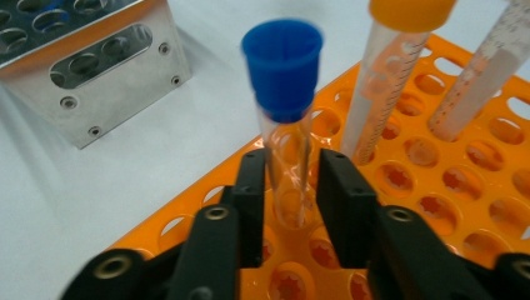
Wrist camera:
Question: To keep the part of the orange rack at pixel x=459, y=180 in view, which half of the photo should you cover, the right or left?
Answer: left

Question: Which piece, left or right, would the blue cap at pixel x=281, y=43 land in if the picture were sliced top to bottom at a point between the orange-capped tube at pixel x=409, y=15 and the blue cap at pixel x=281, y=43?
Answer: left

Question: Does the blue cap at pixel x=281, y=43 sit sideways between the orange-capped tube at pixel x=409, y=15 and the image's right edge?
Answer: no

